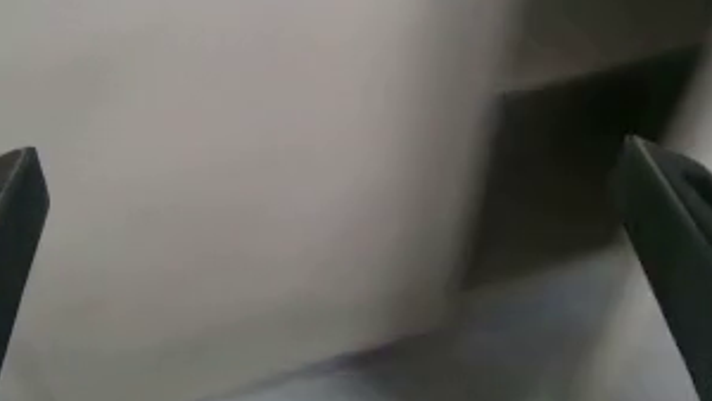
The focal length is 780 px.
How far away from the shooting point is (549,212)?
80.5cm

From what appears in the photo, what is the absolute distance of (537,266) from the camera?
33.82 inches

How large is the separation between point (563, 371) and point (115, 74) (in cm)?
68.8

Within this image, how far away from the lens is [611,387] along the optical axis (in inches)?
36.47

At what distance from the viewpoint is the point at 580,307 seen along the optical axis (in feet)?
3.292

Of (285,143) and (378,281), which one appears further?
(378,281)

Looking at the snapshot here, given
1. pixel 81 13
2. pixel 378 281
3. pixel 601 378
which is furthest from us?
pixel 601 378

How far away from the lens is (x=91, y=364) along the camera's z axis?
2.085 ft

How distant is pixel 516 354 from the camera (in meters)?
0.950

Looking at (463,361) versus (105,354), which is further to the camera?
(463,361)

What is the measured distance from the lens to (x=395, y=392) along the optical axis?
90.1cm

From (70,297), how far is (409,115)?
288 mm

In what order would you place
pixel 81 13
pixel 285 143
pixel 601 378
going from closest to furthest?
1. pixel 81 13
2. pixel 285 143
3. pixel 601 378

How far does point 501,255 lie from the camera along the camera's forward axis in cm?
81.6

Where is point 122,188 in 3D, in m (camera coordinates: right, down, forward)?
(-0.158, -0.008, 0.505)

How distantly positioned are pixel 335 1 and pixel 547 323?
2.084ft

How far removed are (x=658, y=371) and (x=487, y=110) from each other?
1.681ft

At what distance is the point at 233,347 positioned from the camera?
701 millimetres

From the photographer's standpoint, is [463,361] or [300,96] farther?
[463,361]

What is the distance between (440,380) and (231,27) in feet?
1.931

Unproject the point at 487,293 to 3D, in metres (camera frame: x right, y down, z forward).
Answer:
(0.138, 0.099, 0.839)

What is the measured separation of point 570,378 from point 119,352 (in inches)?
21.56

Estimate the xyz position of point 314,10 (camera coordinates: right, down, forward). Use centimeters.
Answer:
(-2.6, -11.5, 46.6)
